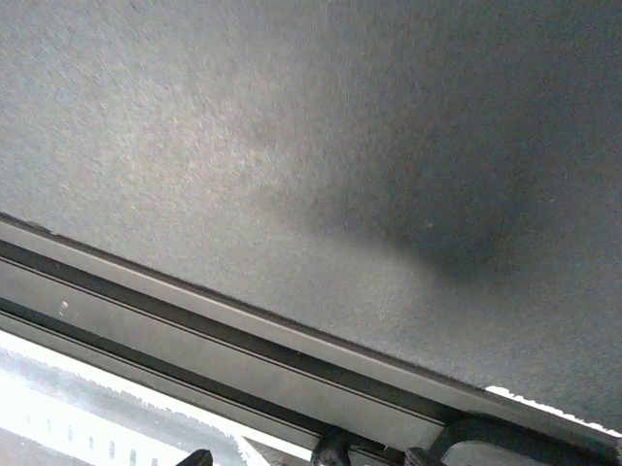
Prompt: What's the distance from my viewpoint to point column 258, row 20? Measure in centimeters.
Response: 10 cm

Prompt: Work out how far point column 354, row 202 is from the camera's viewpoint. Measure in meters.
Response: 0.12 m

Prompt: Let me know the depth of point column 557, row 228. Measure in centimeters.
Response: 11 cm

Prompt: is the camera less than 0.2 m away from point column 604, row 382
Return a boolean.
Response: true

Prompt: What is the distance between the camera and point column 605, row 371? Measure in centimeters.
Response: 13 cm

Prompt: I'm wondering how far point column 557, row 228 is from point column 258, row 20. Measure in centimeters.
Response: 9 cm

